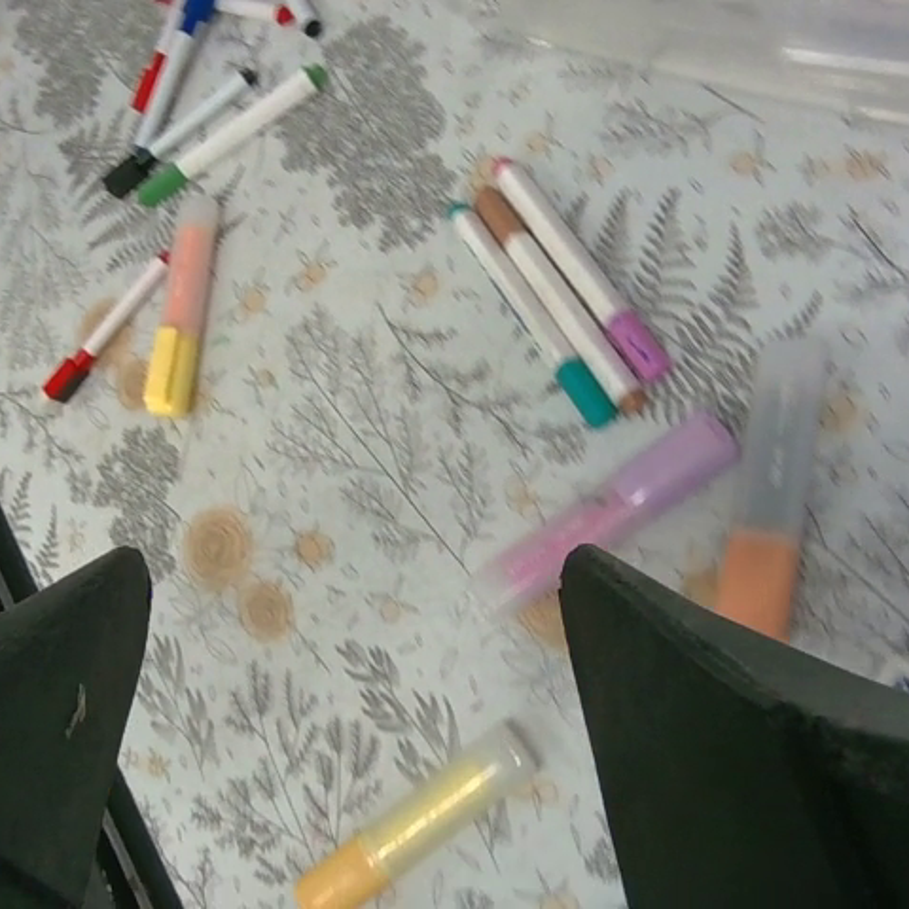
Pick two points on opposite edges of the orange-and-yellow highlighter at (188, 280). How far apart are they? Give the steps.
Real size ≈ 12.0 cm
Edge pixels: (164, 414), (204, 195)
Apparent size = √((204 − 164)² + (414 − 195)²) = 223 px
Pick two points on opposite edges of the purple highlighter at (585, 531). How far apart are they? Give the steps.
Real size ≈ 11.4 cm
Edge pixels: (486, 603), (725, 430)
Apparent size = √((725 − 486)² + (603 − 430)²) = 295 px
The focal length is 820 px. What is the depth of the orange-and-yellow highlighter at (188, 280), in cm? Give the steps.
Depth = focal length × real size / apparent size = 820 × 12.0 / 223 = 44.1 cm
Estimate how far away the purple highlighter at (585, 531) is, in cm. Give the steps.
Depth = focal length × real size / apparent size = 820 × 11.4 / 295 = 31.7 cm
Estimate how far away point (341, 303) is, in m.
0.399
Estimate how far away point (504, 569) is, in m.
0.332
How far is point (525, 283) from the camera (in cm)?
35.4
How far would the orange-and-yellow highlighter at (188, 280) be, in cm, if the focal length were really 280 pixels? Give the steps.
Depth = focal length × real size / apparent size = 280 × 12.0 / 223 = 15.1 cm
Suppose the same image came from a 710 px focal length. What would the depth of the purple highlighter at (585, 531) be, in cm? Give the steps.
Depth = focal length × real size / apparent size = 710 × 11.4 / 295 = 27.4 cm
